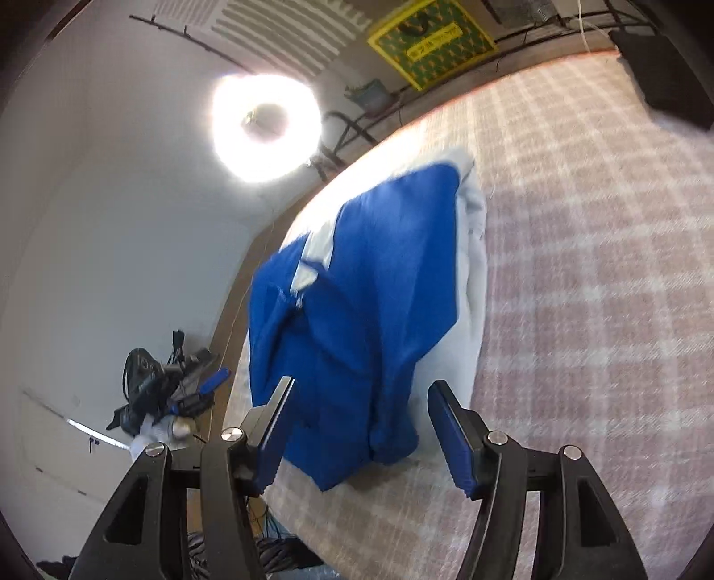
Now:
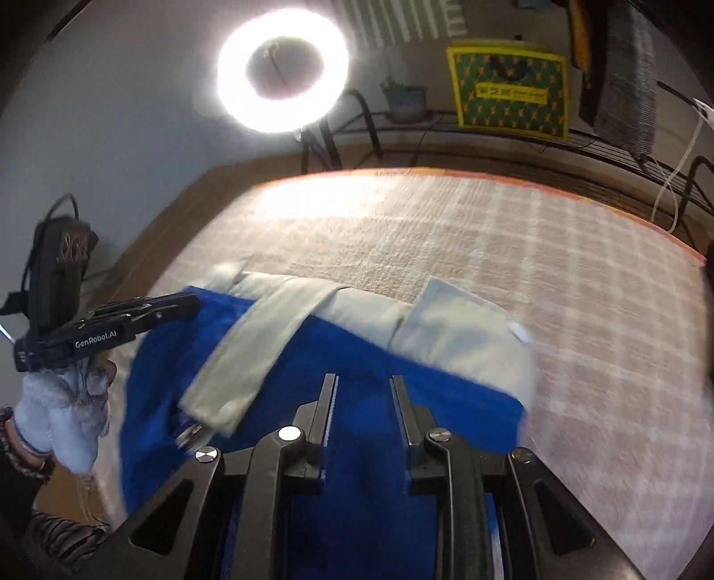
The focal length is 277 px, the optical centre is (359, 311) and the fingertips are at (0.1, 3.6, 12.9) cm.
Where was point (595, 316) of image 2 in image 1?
[525, 130]
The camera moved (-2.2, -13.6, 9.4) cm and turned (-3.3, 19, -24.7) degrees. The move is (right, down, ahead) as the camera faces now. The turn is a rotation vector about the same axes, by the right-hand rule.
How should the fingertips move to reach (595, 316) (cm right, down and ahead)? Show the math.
In image 1: (525, 130)
Lens distortion: too large to triangulate
Estimated depth: about 16.7 cm
Right of the camera: about 19.6 cm
Down from the camera: about 0.5 cm
Offset = (right, down, depth) - fingertips = (19.6, 0.5, 16.7) - (0.1, 3.6, 12.9) = (19.5, -3.1, 3.8) cm
Would the fingertips close on that exact spot? no
